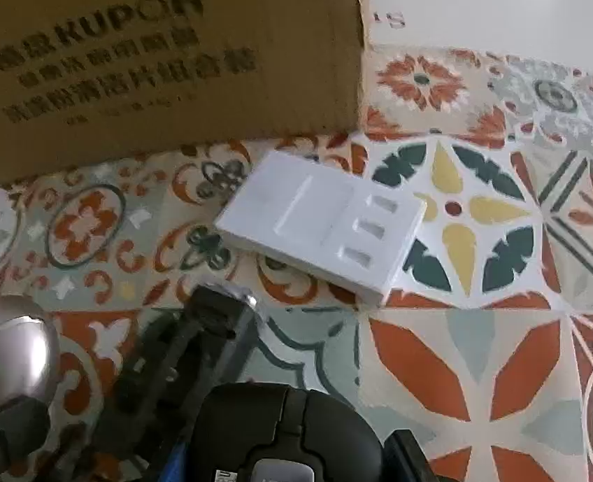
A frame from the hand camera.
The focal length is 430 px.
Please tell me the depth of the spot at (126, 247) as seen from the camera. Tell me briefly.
19.7 centimeters, roughly.
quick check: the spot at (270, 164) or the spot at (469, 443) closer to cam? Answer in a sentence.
The spot at (469, 443) is closer to the camera.
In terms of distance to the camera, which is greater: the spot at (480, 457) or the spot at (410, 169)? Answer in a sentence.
The spot at (410, 169) is deeper.
